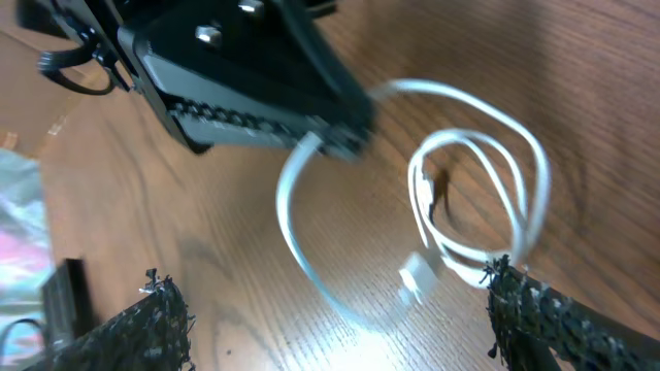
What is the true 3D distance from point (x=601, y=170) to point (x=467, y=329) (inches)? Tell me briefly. From point (x=601, y=170) to point (x=467, y=329) it is 5.4 inches.
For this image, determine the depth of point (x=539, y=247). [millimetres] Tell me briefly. The range from the camera to point (x=539, y=247) is 219 millimetres.
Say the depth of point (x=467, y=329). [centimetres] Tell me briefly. The estimated depth of point (x=467, y=329) from the camera is 22.4 centimetres.
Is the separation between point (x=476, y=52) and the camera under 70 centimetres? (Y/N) Y
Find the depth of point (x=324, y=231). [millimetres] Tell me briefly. The distance between the lens and point (x=324, y=231) is 301 millimetres.
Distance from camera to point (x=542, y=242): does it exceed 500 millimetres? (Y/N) N
